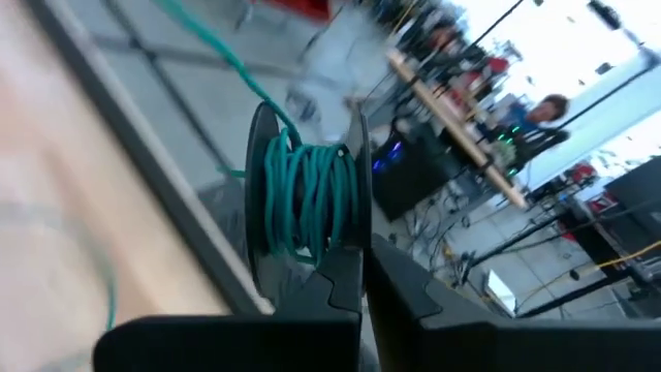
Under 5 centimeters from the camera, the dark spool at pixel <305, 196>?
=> no
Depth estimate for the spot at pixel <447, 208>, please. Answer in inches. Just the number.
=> 97.7
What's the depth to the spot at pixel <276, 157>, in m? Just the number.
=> 0.121
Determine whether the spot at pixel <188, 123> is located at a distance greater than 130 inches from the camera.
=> no
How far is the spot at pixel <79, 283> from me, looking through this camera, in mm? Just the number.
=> 240
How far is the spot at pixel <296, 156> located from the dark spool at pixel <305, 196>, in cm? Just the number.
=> 1.5
